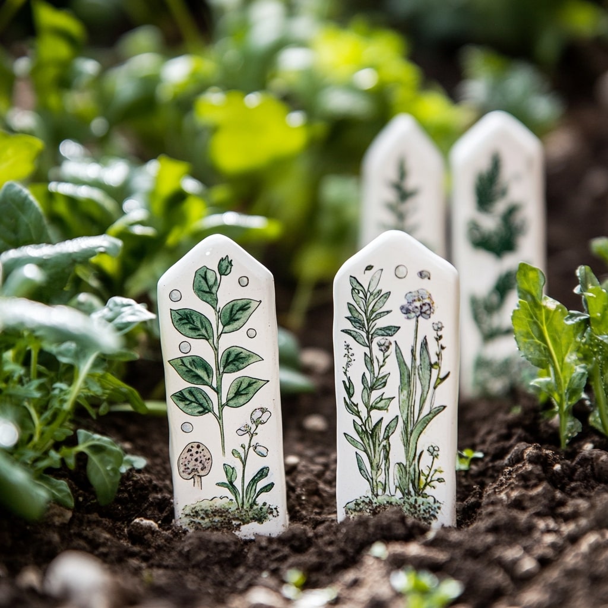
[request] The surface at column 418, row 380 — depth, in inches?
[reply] 14.3
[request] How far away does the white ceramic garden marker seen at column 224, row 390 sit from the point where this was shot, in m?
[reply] 0.368
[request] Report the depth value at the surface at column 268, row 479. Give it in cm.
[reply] 37.3
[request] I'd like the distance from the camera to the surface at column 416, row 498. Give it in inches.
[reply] 14.6
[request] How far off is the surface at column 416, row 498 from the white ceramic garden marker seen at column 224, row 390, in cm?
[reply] 6.7
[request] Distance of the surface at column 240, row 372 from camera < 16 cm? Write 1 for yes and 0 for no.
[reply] 0
